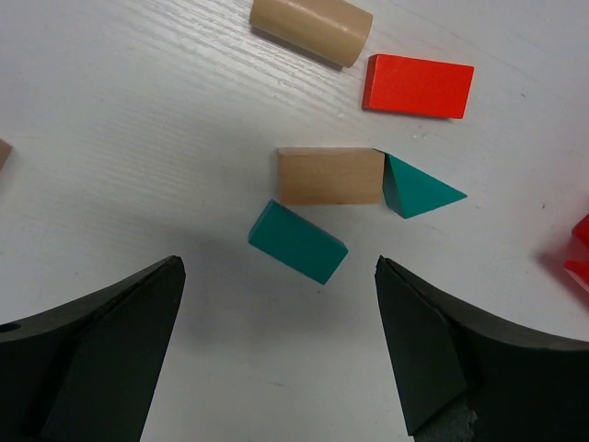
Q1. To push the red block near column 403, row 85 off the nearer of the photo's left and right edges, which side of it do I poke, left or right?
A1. left

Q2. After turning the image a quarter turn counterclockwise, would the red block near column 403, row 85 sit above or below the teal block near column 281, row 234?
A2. above

